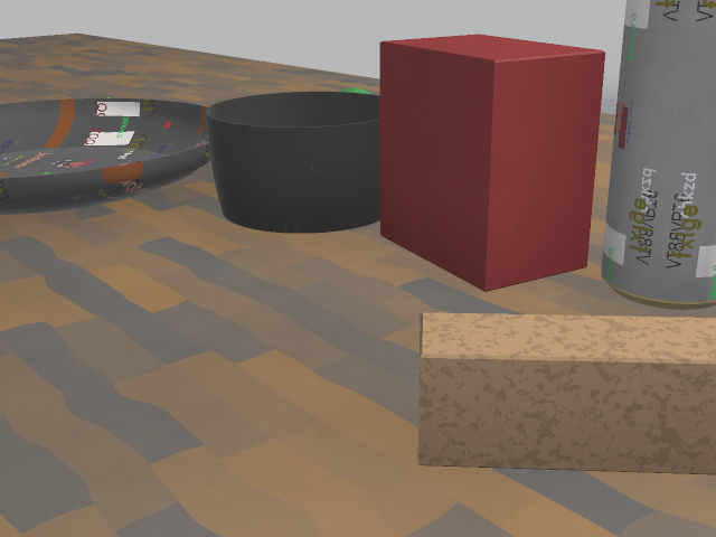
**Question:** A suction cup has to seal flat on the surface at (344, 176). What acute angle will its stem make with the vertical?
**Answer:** roughly 85°

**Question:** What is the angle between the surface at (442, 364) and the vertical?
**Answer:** roughly 1°

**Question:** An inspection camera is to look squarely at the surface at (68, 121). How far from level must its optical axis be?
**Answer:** roughly 50°

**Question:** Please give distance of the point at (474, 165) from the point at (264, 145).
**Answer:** roughly 0.12 meters

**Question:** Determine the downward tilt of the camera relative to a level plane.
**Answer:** roughly 21°

